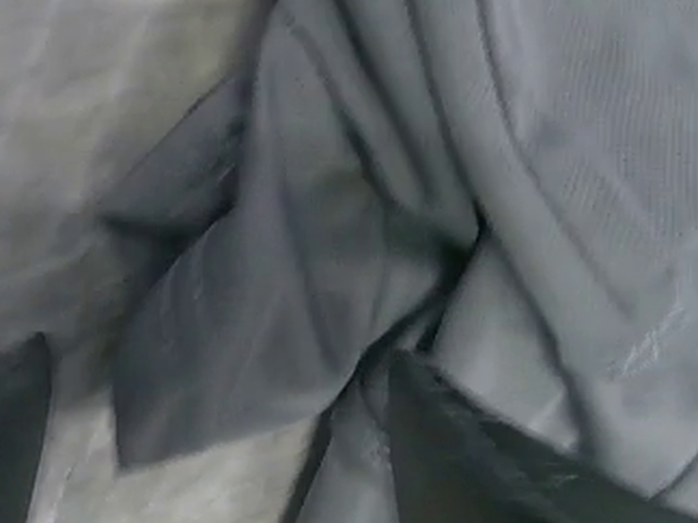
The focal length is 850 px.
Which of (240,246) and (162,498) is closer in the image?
(240,246)

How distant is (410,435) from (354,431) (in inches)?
2.62

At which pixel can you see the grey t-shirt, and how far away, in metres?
(365, 481), 0.198 metres

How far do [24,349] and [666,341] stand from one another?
5.13 inches

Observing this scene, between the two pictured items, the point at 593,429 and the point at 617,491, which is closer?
the point at 617,491

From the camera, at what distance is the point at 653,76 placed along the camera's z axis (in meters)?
0.167

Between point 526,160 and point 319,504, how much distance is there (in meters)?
0.099

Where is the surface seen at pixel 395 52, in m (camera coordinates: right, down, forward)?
(0.008, -0.036, 0.146)

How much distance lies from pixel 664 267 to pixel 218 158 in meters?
0.086

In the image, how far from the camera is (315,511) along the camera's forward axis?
206 mm

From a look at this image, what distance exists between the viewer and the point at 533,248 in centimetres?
16.2

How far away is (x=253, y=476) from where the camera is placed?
0.197m

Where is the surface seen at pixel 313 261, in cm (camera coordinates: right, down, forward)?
(-0.7, 0.0, 16.2)

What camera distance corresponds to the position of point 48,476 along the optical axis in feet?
0.533

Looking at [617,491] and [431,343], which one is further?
[431,343]

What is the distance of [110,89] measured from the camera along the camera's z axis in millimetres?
138

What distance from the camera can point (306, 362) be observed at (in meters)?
0.166

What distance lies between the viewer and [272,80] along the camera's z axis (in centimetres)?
15.0
